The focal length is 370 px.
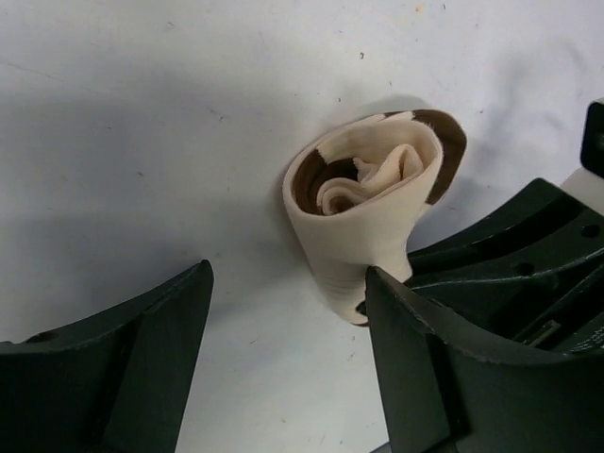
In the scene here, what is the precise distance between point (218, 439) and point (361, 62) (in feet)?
0.657

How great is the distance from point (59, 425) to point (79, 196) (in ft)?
0.244

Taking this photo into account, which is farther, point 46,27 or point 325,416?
point 325,416

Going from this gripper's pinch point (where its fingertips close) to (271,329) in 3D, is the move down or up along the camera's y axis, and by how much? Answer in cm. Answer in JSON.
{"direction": "down", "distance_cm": 3.4}

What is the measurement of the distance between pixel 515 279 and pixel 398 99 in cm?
10.7

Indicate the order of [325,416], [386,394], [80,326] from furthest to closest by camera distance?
[325,416]
[386,394]
[80,326]

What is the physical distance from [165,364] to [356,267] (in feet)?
0.288

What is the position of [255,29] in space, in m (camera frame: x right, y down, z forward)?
(-0.017, -0.073, 0.134)

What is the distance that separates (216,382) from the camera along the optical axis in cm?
17.7

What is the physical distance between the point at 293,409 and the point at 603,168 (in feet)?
0.720

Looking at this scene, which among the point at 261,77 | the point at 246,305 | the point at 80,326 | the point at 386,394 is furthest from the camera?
the point at 246,305

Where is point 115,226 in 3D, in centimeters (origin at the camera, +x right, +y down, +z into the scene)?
(-6.3, -0.1, 12.5)

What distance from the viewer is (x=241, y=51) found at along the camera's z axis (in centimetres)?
13.3

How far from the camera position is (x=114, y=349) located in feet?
0.248

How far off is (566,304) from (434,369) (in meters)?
0.147

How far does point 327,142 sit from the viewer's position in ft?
0.544

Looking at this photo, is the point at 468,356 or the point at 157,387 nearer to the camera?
the point at 468,356

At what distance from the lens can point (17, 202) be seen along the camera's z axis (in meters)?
0.106

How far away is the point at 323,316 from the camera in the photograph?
0.212 metres

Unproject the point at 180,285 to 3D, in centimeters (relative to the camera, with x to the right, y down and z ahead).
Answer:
(-3.8, 1.8, 11.6)

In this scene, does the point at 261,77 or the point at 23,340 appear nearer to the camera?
the point at 23,340

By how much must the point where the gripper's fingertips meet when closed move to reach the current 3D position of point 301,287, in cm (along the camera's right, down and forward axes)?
(0.6, 1.3, 4.3)

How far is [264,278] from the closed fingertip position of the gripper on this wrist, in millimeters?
29

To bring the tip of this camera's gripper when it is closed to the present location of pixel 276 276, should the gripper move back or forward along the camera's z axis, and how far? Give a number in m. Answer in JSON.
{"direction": "forward", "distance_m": 0.030}

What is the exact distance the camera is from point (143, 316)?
0.295ft

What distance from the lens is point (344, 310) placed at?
185 mm

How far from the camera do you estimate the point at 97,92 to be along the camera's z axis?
0.360 ft
